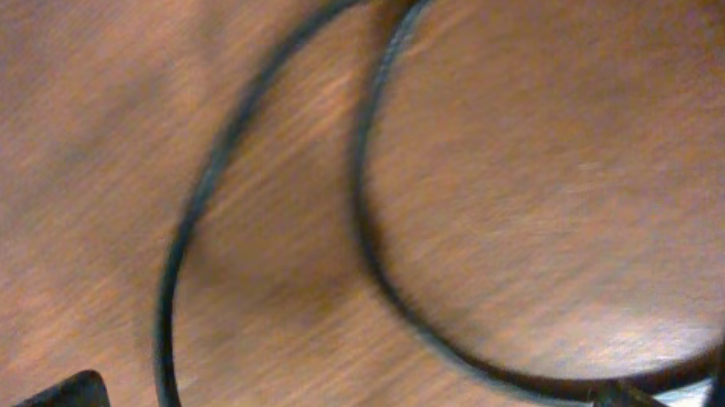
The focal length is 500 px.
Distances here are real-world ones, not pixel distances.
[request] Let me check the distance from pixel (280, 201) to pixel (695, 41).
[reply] It comes to 5.3 inches.
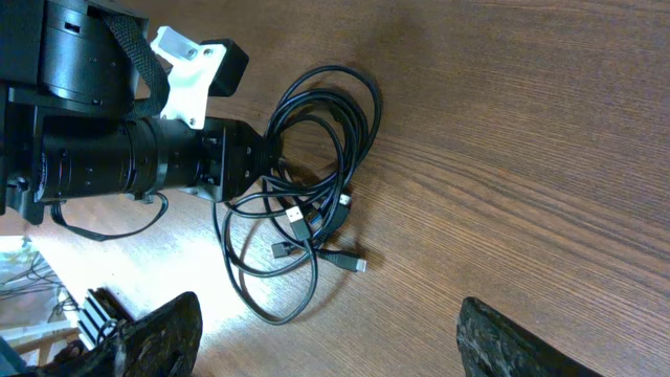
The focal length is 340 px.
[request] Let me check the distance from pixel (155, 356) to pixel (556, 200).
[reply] It comes to 10.3 inches.
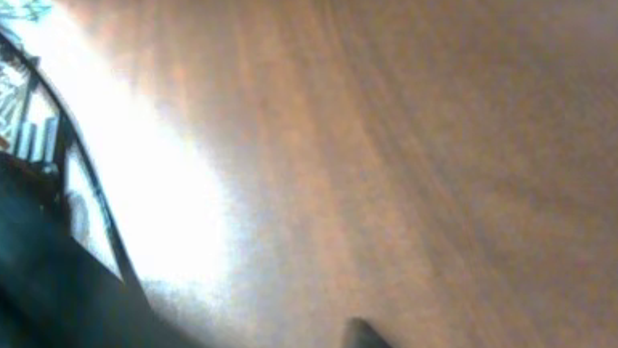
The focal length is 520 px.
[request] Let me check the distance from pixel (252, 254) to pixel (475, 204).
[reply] It comes to 7.0 inches.
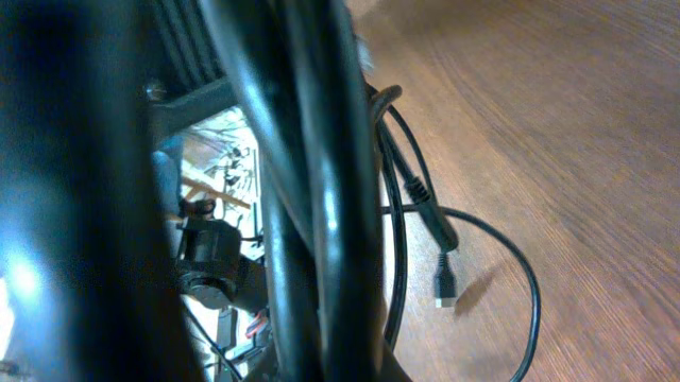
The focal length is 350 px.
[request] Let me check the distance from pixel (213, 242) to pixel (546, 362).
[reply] It comes to 13.2 inches.
